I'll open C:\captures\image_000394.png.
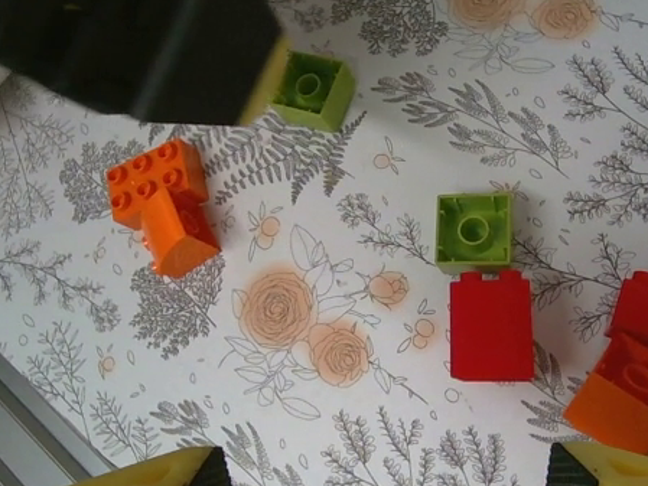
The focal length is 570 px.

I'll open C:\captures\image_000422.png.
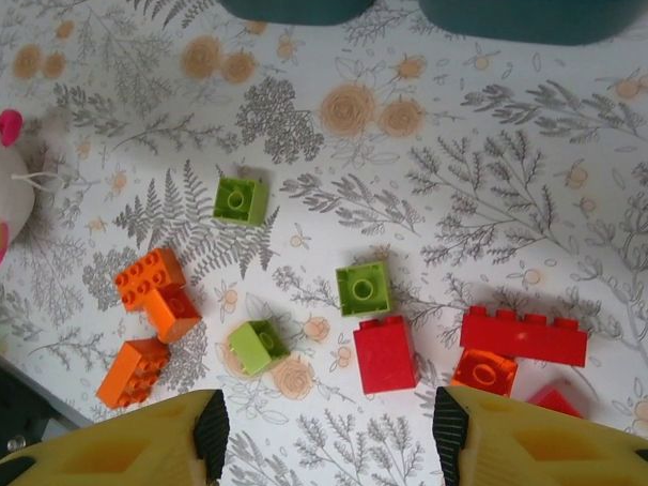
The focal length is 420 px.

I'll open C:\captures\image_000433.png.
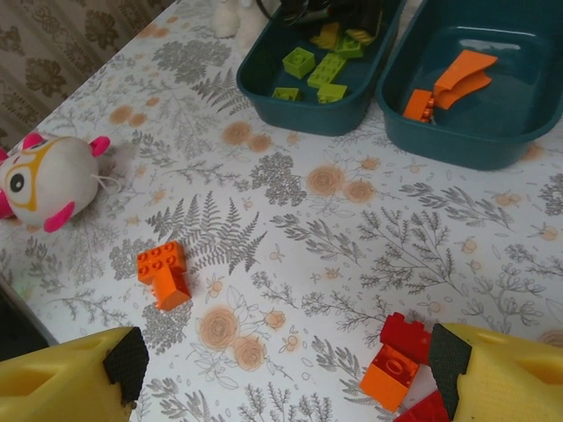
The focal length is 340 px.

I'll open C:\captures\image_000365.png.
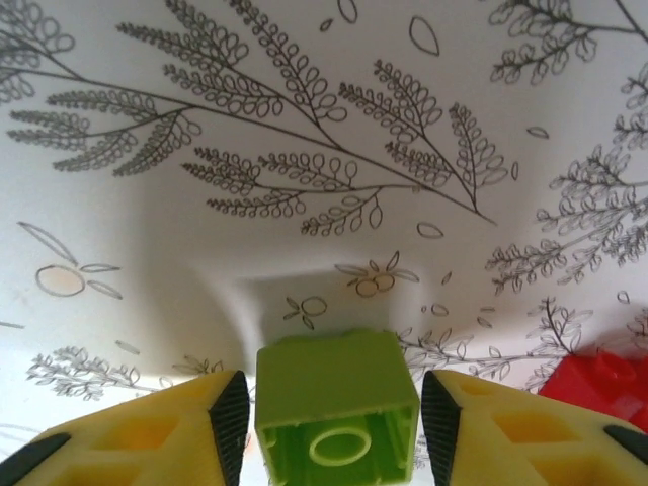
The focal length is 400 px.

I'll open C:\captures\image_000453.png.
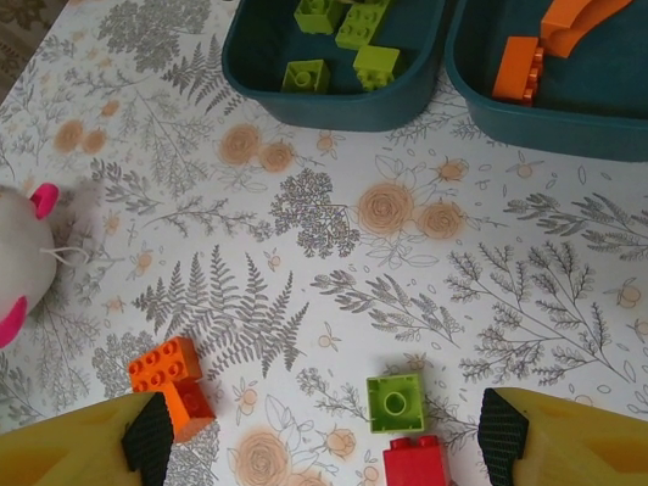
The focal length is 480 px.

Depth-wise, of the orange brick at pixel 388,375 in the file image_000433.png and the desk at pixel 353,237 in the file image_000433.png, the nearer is the orange brick.
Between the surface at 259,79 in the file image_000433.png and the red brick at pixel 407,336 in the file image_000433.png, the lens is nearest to the red brick at pixel 407,336 in the file image_000433.png.
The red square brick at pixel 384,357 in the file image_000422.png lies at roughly 24.7 centimetres from the camera.
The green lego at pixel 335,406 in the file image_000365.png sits 7.6 centimetres from the camera.
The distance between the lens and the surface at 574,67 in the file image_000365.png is 6.8 centimetres.
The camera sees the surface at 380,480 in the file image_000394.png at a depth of 24.3 centimetres.
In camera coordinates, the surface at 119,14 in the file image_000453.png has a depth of 53.5 centimetres.
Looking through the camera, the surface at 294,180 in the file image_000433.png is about 40.2 centimetres away.
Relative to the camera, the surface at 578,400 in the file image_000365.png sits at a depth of 10.6 centimetres.
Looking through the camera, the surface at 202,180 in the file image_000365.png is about 7.1 centimetres away.
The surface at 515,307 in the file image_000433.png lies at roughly 28.7 centimetres from the camera.
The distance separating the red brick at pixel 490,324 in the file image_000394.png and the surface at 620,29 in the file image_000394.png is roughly 16.2 centimetres.
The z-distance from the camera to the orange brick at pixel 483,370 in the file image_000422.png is 24.1 centimetres.
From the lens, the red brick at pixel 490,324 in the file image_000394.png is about 21.3 centimetres away.
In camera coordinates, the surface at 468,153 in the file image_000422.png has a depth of 28.0 centimetres.
